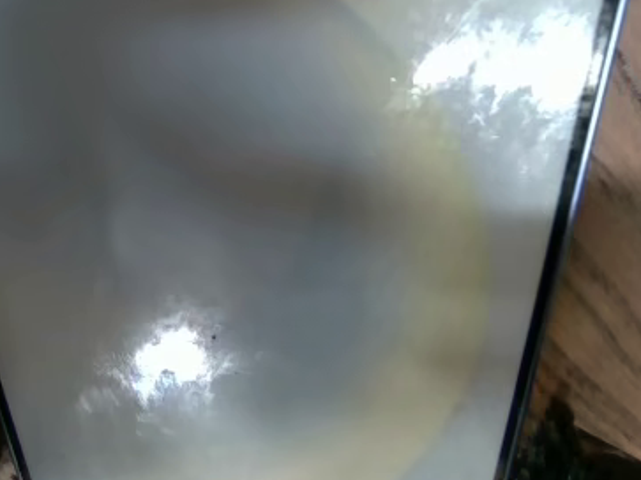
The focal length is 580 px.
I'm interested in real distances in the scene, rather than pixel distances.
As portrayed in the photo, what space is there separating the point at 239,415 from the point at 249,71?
0.156 ft

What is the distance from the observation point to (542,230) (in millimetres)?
76

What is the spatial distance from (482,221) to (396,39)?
2.5 cm

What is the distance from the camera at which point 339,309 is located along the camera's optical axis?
0.246 ft

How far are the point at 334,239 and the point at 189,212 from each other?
18 mm

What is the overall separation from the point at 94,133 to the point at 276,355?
0.037m

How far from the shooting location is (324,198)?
69mm

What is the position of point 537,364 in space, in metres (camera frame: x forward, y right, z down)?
(0.090, 0.033, 0.019)

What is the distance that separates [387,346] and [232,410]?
0.94 inches

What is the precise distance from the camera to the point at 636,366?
0.092 m

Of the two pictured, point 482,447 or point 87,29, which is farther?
point 482,447

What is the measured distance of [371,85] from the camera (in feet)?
0.209

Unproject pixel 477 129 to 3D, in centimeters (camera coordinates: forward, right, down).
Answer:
(6.8, 1.8, -1.3)

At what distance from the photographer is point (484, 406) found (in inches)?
3.31

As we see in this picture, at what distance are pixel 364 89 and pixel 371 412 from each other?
0.045m

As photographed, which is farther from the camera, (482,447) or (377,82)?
(482,447)

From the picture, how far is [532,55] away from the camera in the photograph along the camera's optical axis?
6.5cm

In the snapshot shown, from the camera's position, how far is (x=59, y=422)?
82 mm

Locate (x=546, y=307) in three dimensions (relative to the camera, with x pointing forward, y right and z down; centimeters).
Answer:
(8.3, 3.1, 1.0)

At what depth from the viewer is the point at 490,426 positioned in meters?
0.086
